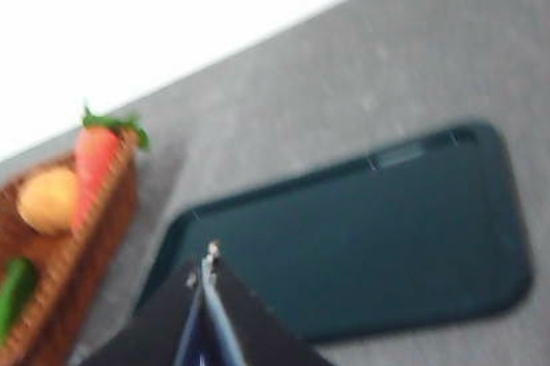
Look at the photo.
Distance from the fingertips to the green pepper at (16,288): 42.5 cm.
